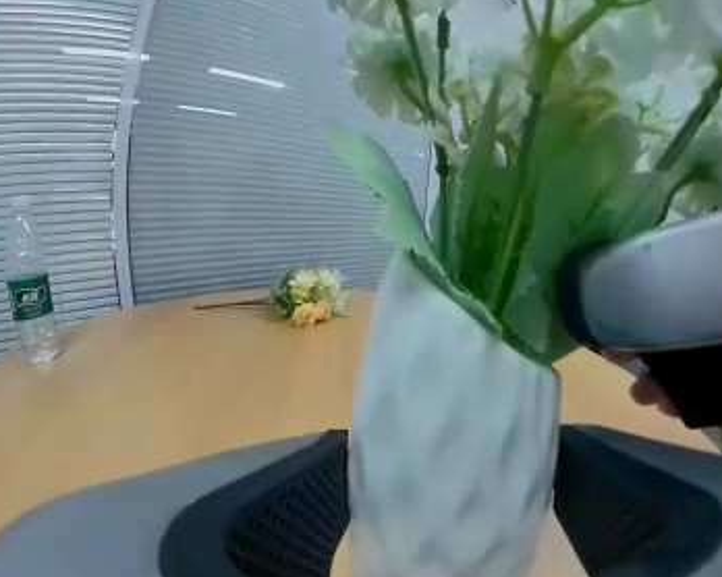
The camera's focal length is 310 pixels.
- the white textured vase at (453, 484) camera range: 64 millimeters.
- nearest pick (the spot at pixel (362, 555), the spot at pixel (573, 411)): The spot at pixel (362, 555).
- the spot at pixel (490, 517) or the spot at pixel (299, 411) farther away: The spot at pixel (299, 411).
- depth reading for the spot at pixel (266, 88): 834 millimeters.
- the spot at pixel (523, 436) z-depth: 63 millimeters.
